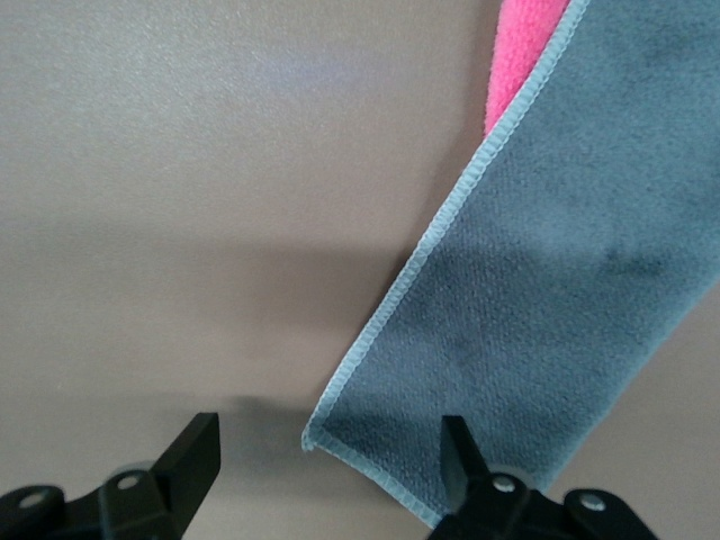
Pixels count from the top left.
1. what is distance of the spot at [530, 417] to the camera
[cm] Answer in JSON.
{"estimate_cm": 16.5}
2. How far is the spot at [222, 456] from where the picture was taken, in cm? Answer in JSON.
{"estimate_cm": 17.1}
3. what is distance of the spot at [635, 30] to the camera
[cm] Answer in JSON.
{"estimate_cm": 14.2}
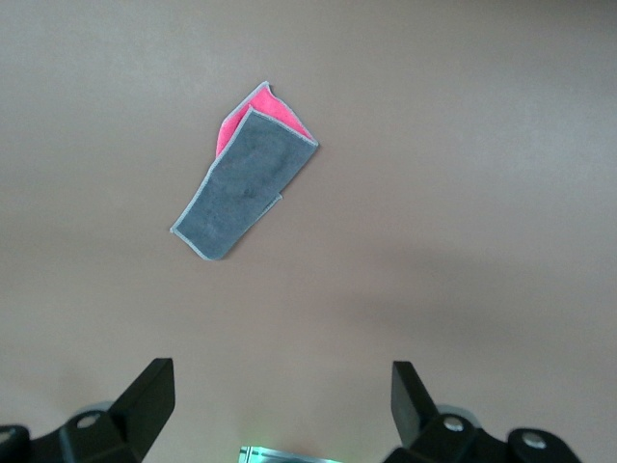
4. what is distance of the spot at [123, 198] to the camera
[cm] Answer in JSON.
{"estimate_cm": 57.2}
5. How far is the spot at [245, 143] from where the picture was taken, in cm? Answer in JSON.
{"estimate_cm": 54.5}
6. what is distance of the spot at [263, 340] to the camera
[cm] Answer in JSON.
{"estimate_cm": 62.3}
